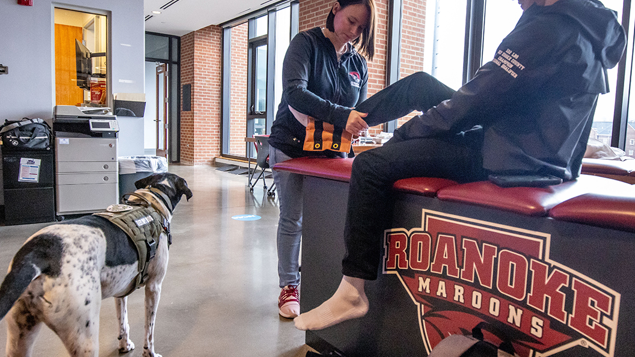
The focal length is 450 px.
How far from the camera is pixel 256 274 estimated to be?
295 cm

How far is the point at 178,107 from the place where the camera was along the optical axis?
11.2 m

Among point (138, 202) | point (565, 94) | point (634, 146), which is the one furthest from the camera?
point (634, 146)

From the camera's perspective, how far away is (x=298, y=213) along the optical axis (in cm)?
223

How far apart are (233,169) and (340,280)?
334 inches

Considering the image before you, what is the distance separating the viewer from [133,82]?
5333 mm

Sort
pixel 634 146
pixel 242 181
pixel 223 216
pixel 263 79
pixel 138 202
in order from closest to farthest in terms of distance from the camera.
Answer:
1. pixel 138 202
2. pixel 634 146
3. pixel 223 216
4. pixel 242 181
5. pixel 263 79

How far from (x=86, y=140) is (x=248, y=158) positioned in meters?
3.71

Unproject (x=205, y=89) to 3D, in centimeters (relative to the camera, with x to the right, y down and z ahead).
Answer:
(-260, -206, 1060)

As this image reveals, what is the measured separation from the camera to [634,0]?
392cm

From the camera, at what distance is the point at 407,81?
1.63 meters

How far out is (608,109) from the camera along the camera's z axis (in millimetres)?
4092

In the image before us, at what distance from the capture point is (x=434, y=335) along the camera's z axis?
129 centimetres

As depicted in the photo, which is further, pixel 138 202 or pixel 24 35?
pixel 24 35

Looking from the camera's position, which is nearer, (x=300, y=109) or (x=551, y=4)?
(x=551, y=4)

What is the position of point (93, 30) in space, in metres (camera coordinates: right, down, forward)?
(-3.22, -2.11, 6.62)

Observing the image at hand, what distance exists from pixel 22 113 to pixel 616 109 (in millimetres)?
5725

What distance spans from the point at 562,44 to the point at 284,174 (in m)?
1.34

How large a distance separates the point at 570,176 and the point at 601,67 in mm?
313

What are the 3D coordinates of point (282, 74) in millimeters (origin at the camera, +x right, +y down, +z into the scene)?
(-152, -452, 2005)

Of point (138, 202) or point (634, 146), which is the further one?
point (634, 146)

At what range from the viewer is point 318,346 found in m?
1.83

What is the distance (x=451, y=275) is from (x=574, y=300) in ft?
1.06
